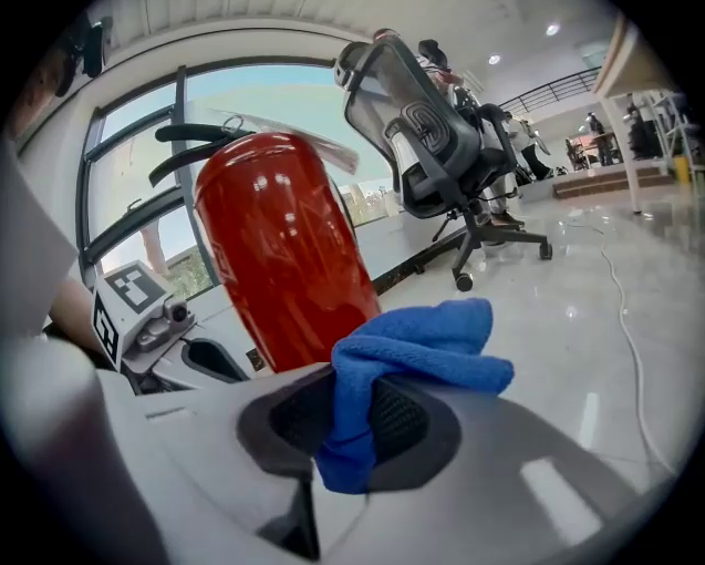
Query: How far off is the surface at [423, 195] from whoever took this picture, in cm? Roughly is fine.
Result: 58 cm
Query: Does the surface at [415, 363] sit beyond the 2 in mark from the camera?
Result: yes
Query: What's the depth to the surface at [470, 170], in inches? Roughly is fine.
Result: 16 in
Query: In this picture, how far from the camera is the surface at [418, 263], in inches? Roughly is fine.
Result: 37 in
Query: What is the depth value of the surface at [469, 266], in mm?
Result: 718 mm
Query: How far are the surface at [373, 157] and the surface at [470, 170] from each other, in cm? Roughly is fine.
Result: 122 cm
